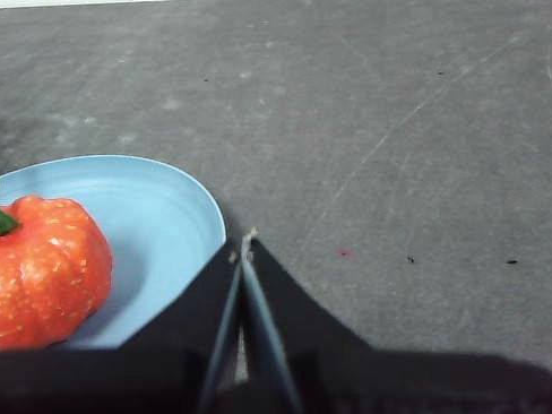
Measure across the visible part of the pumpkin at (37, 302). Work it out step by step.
Physical span ≈ 5.7 cm
Edges: (8, 233), (55, 342)
Span in pixels = √((55 − 8)² + (342 − 233)²) = 119 px
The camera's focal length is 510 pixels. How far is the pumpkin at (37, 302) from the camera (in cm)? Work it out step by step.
Distance = focal length × physical span / span in pixels = 510 × 5.7 / 119 = 24.4 cm
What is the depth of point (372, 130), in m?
0.403
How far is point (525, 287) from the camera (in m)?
0.264
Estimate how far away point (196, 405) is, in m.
0.068
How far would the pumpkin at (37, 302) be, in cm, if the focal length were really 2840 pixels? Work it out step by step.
Distance = focal length × physical span / span in pixels = 2840 × 5.7 / 119 = 136.0 cm
